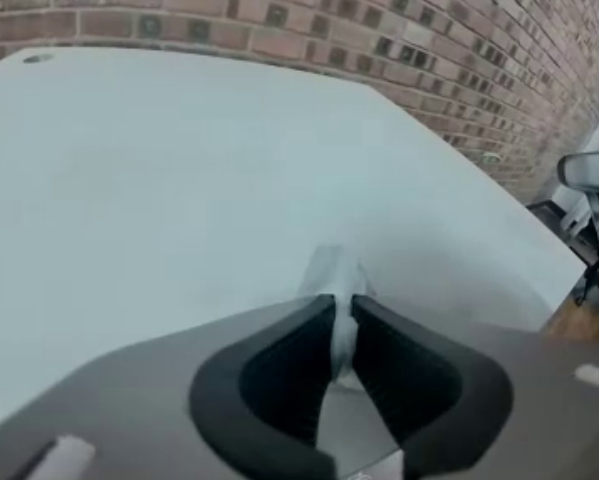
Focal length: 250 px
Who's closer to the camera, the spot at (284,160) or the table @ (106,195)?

table @ (106,195)

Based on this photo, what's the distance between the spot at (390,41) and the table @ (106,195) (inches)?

26.0

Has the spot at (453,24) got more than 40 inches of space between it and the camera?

Nope

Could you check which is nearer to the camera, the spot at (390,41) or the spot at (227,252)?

spot at (227,252)

